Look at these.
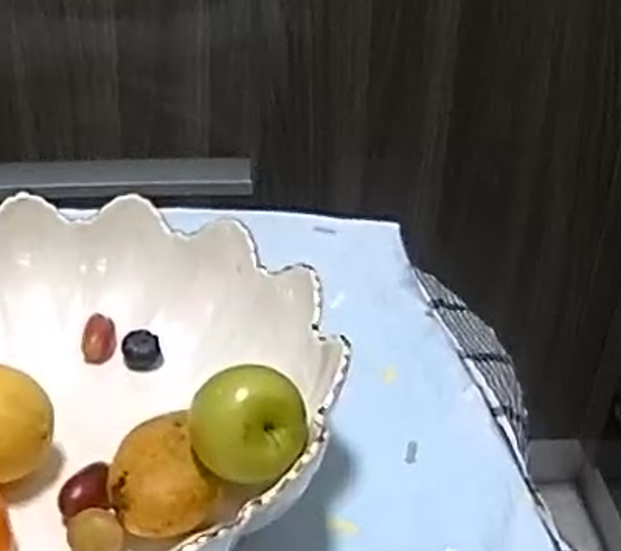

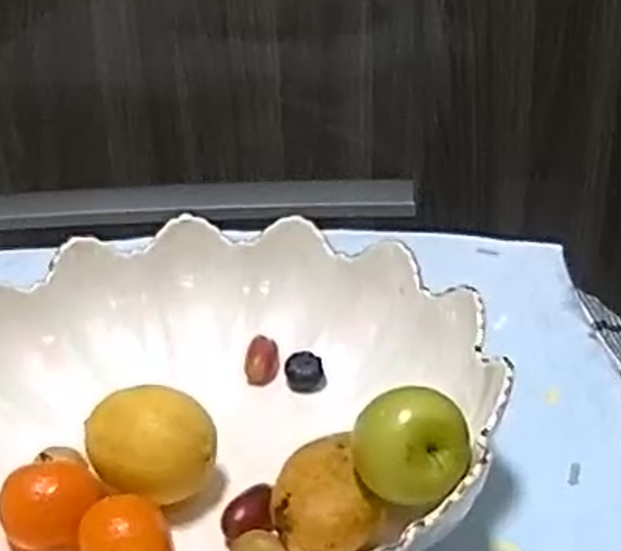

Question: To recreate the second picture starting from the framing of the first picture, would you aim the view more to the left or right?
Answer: left

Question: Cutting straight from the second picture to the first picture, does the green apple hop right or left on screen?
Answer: left

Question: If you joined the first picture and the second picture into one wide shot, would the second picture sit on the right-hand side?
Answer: no

